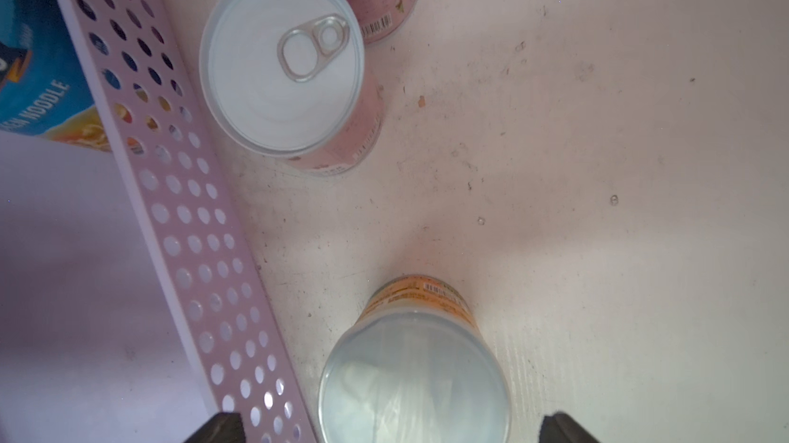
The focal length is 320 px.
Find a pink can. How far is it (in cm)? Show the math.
Location: (291, 90)
Endpoints: (207, 100), (364, 52)
Apparent size = sqrt((364 - 207)^2 + (100 - 52)^2) = 164 px
Physical size ≈ 7.7 cm
Distance from the camera = focal length * physical size / apparent size = 320 * 7.7 / 164 = 15.0 cm
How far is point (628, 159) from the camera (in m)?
0.188
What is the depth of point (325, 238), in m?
0.208
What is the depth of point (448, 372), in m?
0.121
